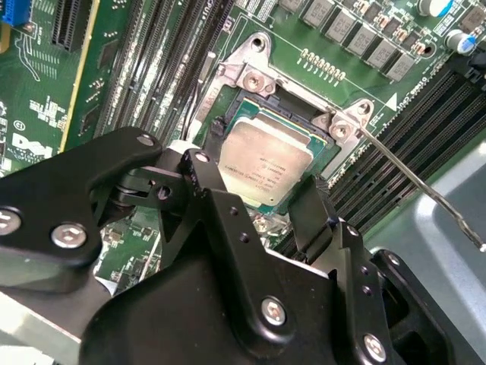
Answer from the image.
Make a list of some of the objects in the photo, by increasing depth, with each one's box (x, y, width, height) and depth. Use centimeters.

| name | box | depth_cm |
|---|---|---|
| cylindrical capacitor | [446, 30, 30, 25] | 11.3 |
| black memory slot | [160, 0, 75, 145] | 11.6 |
| metal CPU socket bracket | [189, 32, 185, 146] | 12.2 |
| green expansion card | [0, 0, 486, 293] | 12.9 |

